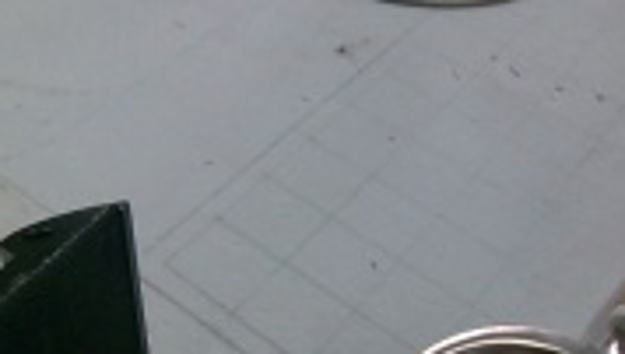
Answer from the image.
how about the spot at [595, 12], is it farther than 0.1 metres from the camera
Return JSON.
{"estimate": true}

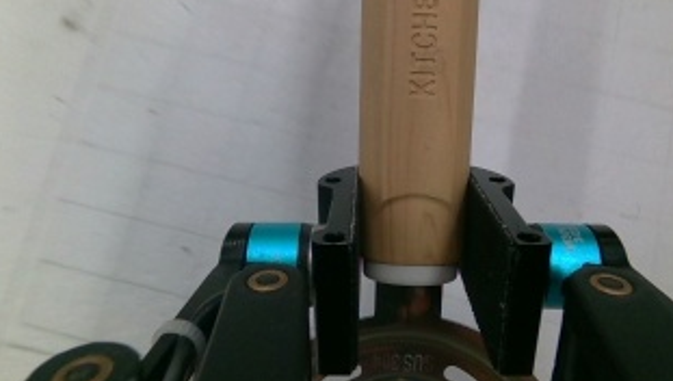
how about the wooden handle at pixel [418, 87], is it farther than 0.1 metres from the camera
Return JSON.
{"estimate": false}

